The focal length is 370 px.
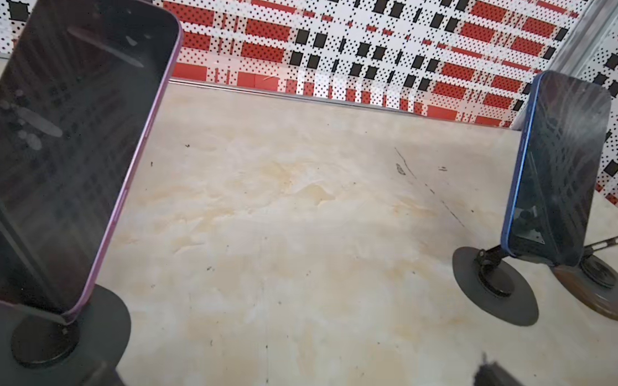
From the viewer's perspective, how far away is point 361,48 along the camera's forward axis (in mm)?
608

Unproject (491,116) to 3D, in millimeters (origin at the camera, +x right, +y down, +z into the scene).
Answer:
(363, -144, 759)

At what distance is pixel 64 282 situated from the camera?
0.16 meters

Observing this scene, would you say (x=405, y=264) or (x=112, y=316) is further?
(x=405, y=264)

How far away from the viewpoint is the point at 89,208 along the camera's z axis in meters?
0.17

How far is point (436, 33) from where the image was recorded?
2.051ft

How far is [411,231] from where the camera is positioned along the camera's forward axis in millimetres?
395

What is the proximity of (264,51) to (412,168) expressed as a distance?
276mm

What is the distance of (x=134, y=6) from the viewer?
0.600 feet

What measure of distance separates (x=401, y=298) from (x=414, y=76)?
0.46 meters

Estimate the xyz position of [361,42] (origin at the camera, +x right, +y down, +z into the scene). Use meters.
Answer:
(0.084, -0.229, 0.602)

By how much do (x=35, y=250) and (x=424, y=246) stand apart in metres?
0.32

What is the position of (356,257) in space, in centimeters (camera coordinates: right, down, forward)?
(4.2, 5.3, 34.1)

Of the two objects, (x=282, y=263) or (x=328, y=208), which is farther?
(x=328, y=208)

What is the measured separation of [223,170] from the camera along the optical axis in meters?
0.38

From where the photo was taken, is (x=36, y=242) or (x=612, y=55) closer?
(x=36, y=242)

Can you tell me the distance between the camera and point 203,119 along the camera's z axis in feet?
1.42

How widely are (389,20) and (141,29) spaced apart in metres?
0.49

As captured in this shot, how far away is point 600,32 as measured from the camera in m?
0.67

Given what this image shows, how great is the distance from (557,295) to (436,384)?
20.1cm

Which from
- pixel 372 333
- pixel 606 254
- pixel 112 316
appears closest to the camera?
pixel 112 316

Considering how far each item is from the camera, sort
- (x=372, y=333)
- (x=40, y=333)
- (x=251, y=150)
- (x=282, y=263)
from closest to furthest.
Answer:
1. (x=40, y=333)
2. (x=372, y=333)
3. (x=282, y=263)
4. (x=251, y=150)

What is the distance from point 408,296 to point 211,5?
1.396ft
